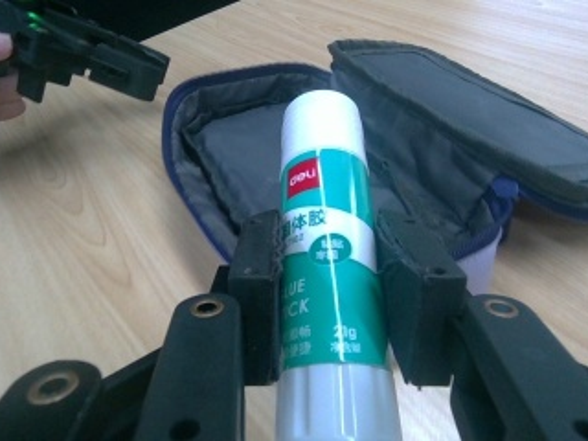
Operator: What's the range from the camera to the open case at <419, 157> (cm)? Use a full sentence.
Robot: Relative to the camera, the open case at <419, 157> sits at a depth of 23.6 centimeters.
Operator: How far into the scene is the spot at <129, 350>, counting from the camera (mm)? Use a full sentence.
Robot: The z-distance from the camera to the spot at <129, 350> is 194 millimeters.
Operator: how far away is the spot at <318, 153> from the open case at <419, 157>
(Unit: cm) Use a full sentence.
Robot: Between the open case at <419, 157> and the spot at <318, 153>, the distance is 14.3 centimeters.
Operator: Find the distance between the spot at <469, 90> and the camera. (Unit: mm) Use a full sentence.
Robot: Seen from the camera, the spot at <469, 90> lies at a depth of 269 millimeters.
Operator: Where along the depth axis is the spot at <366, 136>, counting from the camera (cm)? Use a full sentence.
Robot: The depth of the spot at <366, 136> is 27.1 centimeters.
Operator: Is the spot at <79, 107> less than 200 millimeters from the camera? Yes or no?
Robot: No.
